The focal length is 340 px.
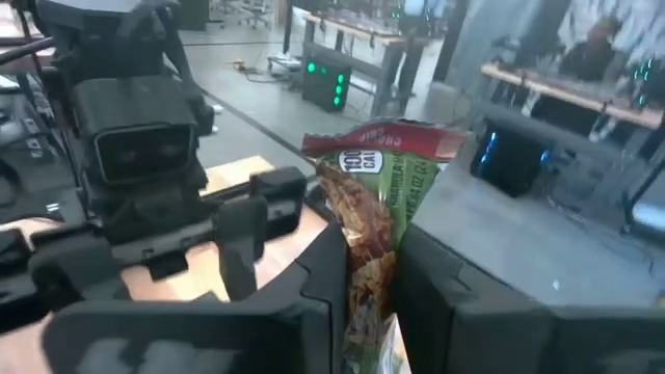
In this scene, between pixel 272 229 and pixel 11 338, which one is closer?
pixel 272 229

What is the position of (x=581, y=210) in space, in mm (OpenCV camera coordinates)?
(2045, 208, 2707)

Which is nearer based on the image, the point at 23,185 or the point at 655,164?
the point at 23,185

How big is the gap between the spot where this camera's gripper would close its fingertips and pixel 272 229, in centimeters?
15.4

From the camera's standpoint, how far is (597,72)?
2.792 metres

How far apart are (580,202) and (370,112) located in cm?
212.4

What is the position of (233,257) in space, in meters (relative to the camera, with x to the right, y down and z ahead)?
(-0.059, 0.043, 0.200)

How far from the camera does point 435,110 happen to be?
4.201 meters

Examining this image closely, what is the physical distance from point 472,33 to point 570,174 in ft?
6.193

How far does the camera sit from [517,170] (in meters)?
2.737

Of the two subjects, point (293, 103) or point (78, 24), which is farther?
point (293, 103)

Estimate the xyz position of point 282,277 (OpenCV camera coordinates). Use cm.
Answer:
(-1.0, 1.9, 6.8)

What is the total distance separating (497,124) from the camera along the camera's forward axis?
9.153 feet

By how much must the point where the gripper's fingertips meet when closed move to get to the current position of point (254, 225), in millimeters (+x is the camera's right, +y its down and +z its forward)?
(-61, 8, 107)

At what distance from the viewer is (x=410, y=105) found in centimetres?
437.5

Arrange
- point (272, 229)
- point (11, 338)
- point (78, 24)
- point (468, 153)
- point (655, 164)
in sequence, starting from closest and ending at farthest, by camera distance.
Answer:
point (78, 24) → point (272, 229) → point (11, 338) → point (655, 164) → point (468, 153)

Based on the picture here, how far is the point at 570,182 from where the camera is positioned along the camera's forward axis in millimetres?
2696

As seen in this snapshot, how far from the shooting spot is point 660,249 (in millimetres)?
2351

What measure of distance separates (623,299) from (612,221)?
0.926m

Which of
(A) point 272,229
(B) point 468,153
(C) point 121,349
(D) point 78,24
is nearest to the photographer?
(C) point 121,349

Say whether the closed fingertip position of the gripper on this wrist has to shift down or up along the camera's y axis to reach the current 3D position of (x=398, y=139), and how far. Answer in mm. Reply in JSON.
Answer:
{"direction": "up", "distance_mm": 31}

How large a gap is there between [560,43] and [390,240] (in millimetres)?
3763

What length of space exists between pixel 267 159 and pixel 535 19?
281.3 cm

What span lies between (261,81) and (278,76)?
0.972 feet

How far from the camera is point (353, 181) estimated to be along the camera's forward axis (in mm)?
92

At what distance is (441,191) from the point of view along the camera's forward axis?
8.808 feet

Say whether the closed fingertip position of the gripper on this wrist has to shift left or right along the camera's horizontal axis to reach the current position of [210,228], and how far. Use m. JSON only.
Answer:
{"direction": "left", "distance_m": 0.093}
